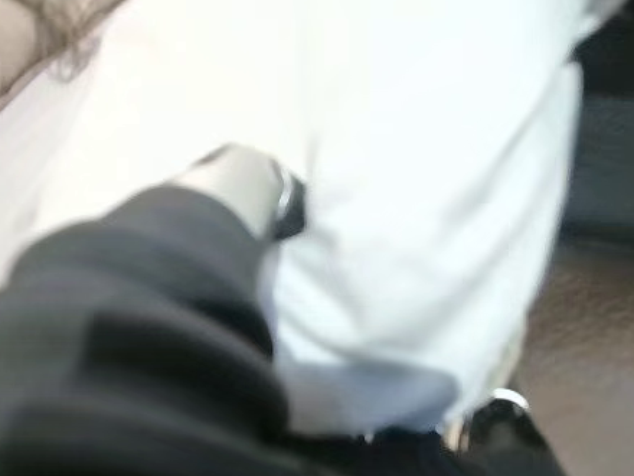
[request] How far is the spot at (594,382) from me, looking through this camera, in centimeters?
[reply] 23.6 cm.
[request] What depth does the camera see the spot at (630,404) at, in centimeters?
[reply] 22.8 cm.
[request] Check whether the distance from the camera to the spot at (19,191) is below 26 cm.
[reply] No.
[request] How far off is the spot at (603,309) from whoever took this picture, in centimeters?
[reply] 25.1 cm.
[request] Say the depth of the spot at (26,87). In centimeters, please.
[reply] 83.0 cm.
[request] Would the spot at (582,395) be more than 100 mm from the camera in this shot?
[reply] Yes.
